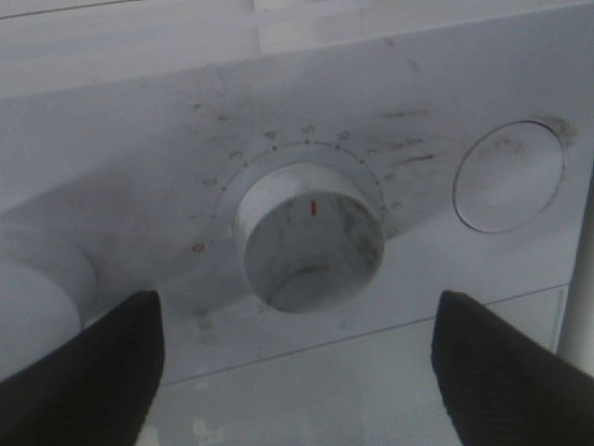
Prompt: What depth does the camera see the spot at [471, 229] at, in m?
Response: Roughly 0.143 m

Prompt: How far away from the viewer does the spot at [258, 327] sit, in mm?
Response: Roughly 142 mm

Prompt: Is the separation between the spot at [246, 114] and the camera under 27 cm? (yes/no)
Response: Yes

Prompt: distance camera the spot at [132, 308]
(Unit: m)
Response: Roughly 0.103 m

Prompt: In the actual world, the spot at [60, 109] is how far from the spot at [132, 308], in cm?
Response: Roughly 4.7 cm

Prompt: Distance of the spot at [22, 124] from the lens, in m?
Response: Roughly 0.102 m

